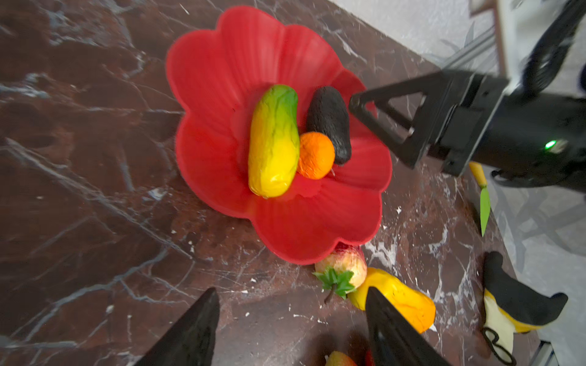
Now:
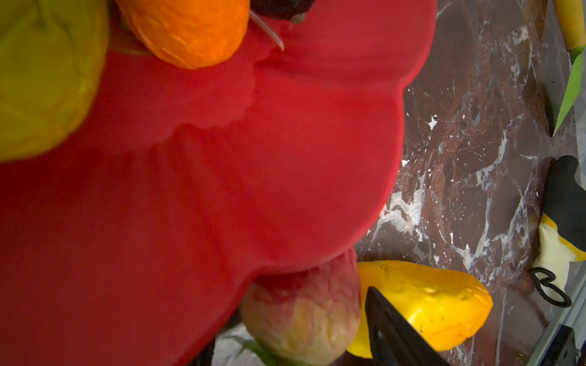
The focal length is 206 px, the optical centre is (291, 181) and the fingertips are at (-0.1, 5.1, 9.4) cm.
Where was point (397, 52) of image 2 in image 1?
[377, 177]
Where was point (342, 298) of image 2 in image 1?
[361, 257]
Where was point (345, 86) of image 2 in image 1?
[358, 186]
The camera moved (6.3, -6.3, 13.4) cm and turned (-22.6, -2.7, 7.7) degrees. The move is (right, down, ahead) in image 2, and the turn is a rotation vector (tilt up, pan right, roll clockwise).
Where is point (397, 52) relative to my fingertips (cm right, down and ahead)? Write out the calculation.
Match in image 1: (377, 177)
Lens distortion: small, but non-square pixels can throw off triangulation
Depth by eye ≈ 9.2 cm
Right of the camera ≈ 4.8 cm
Down from the camera ≈ -5.5 cm
Offset = (right, down, depth) - fingertips = (4.8, -5.5, 9.2) - (-0.1, 5.1, 9.4) = (4.9, -10.6, -0.2) cm
Between the fingers? no
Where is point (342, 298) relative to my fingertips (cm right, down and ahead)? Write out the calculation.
Match in image 1: (361, 257)
Lens distortion: small
Without the rotation = (361, 257) rotated by (22.6, 2.7, -7.7) degrees = (372, 163)
Disparity in y = 163 - 298 = -135 px
Pixels from centre = 163 - 181 = -18 px
Depth = (focal length · move down - pixels from centre · move ahead) / disparity = (206 · (-6.3) - (-18) · 13.4) / (-135) = (-1297.8 - (-241.2)) / (-135) = -1056.6 / (-135) = 7.8 cm
Right of the camera ≈ 1.9 cm
Down from the camera ≈ 4.2 cm
Offset = (right, down, depth) - fingertips = (1.9, 4.2, 7.8) - (-0.1, 5.1, 9.4) = (2.0, -0.9, -1.6) cm
Between the fingers? maybe
